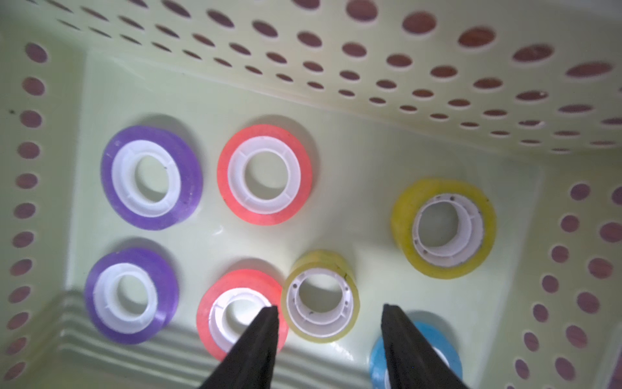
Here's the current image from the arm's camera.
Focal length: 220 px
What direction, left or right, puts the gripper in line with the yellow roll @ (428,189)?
right

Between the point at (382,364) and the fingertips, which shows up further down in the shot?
the point at (382,364)

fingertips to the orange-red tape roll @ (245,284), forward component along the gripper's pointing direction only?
3.5 cm

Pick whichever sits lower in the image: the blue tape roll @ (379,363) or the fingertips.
the blue tape roll @ (379,363)

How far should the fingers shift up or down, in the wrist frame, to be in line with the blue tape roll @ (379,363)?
down by 5.9 cm

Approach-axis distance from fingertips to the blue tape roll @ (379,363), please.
1.6 cm

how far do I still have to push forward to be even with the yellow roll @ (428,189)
4.5 cm

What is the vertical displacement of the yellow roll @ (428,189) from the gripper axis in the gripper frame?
up by 3.8 cm

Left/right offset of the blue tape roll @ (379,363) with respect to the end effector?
right by 3.1 cm

